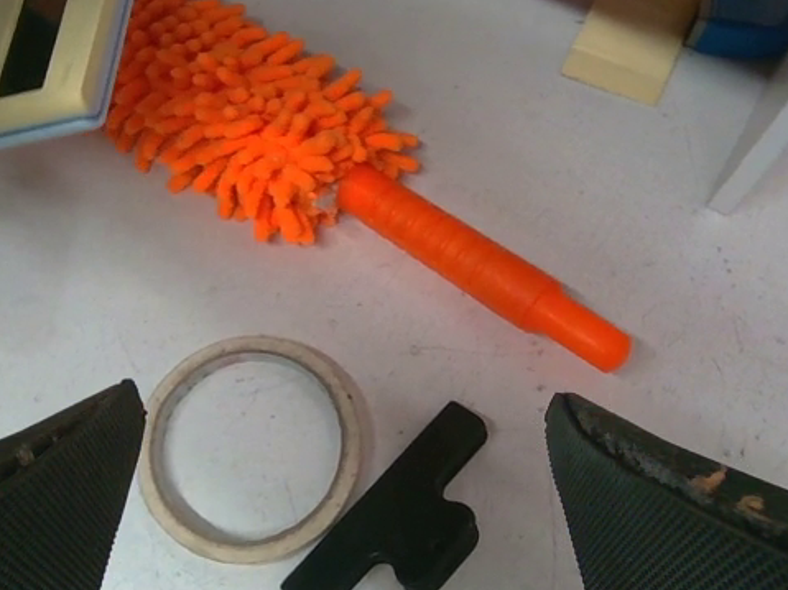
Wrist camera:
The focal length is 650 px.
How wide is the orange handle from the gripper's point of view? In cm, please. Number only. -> 2.3
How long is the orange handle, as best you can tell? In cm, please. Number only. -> 13.9
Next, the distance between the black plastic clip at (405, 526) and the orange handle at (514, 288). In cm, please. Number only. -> 10.2
